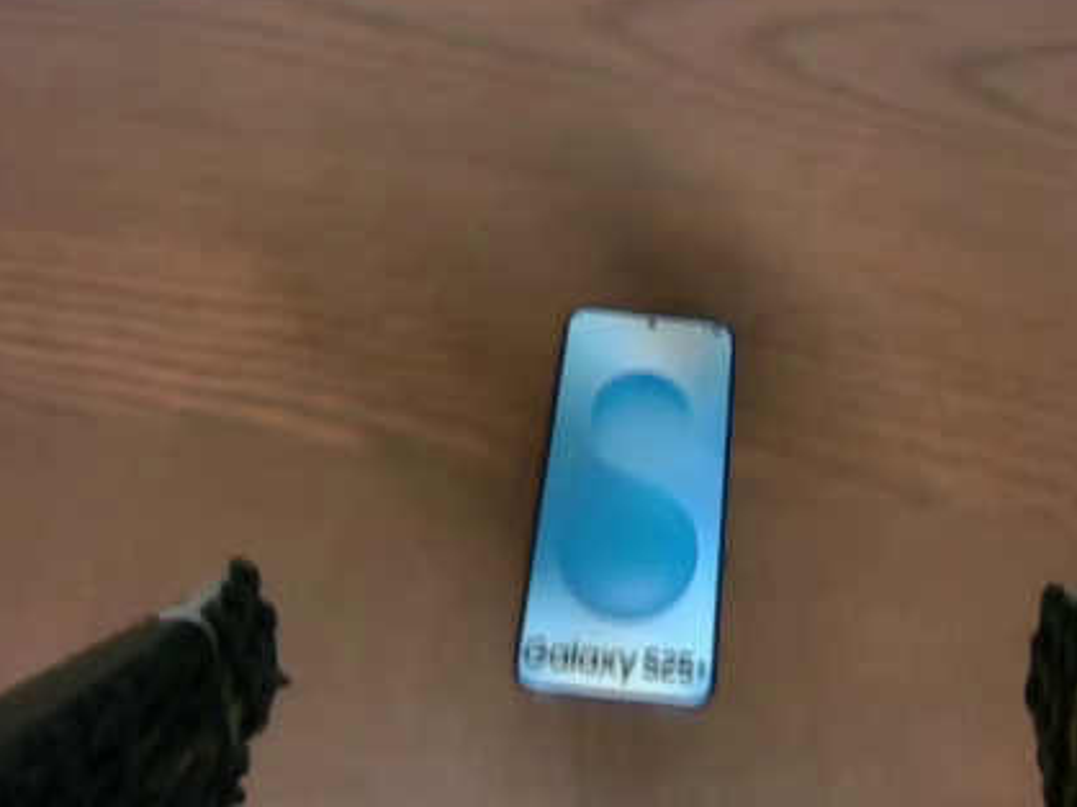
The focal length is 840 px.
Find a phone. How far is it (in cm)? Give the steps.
Pixel: (620, 612)
Endpoints: (613, 696), (649, 315)
Size in the image = sqrt((649 - 613)^2 + (696 - 315)^2) = 383 px
Real size ≈ 15.4 cm
Distance from the camera = focal length * real size / size in the image = 840 * 15.4 / 383 = 33.8 cm
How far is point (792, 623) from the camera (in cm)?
32.8
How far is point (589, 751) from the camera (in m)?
0.302
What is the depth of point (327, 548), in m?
0.322
